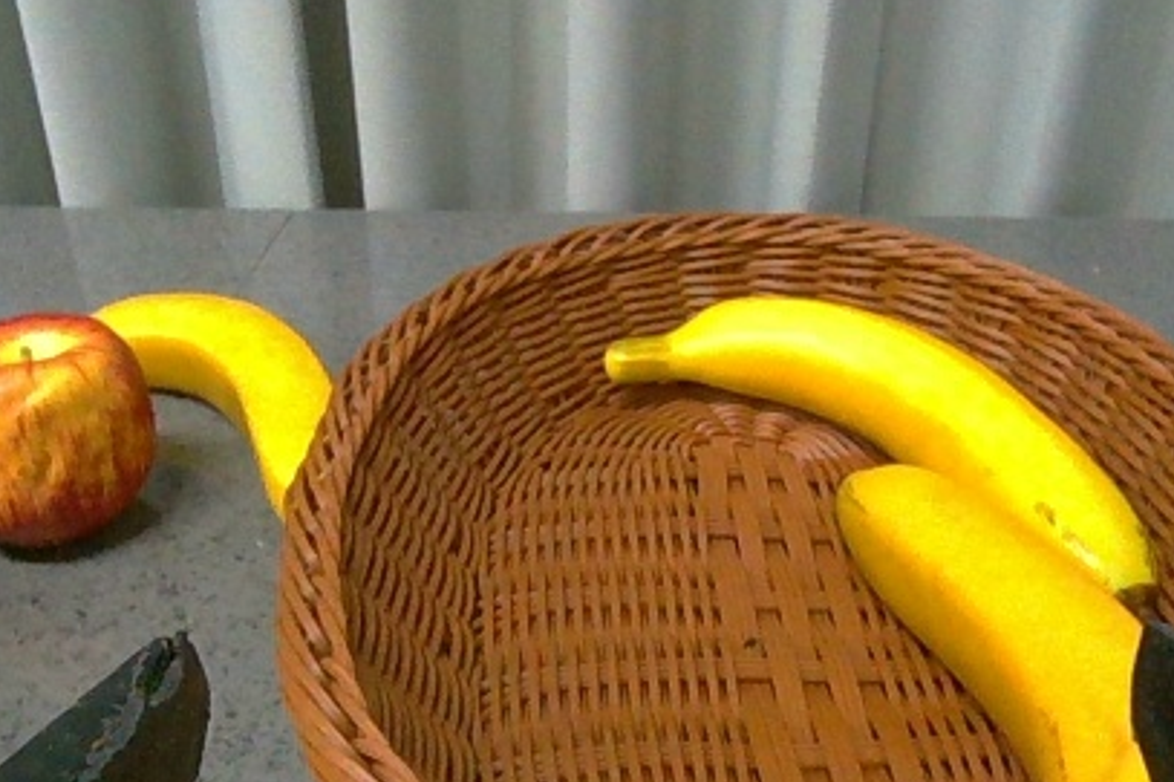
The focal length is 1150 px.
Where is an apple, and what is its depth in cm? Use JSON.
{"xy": [36, 408], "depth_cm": 34.7}
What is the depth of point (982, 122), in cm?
63.5
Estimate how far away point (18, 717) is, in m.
0.31
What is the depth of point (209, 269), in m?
0.57
